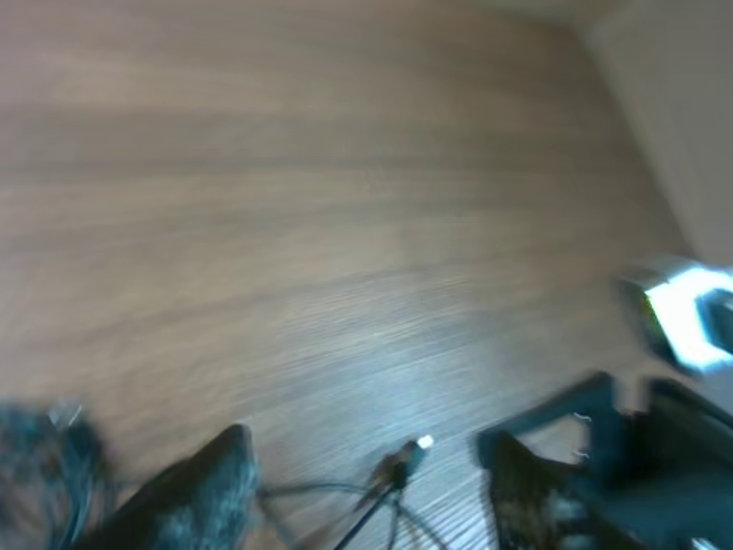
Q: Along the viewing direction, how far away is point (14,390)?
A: approximately 24.7 cm
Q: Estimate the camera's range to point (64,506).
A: approximately 24.1 cm
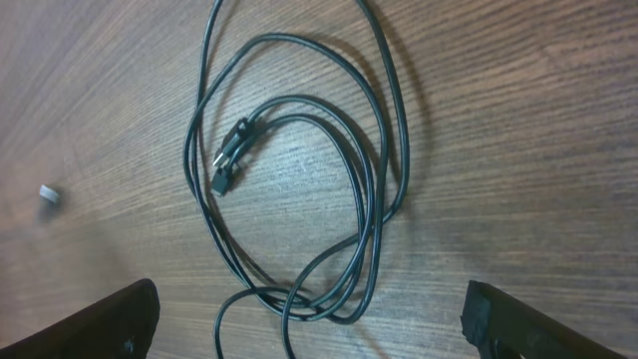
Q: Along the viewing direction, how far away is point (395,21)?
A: approximately 13.0 cm
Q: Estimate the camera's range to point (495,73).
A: approximately 11.4 cm
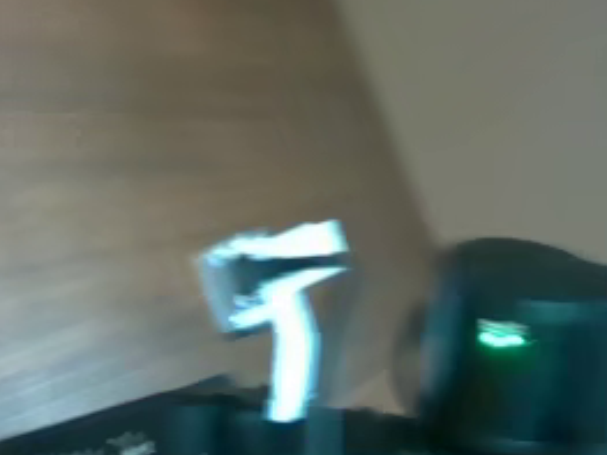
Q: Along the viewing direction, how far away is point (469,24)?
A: approximately 84.0 cm
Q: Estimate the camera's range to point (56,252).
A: approximately 41.1 cm
